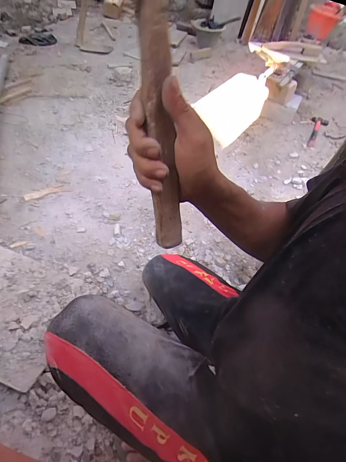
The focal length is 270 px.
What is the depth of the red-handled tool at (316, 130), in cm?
157.0
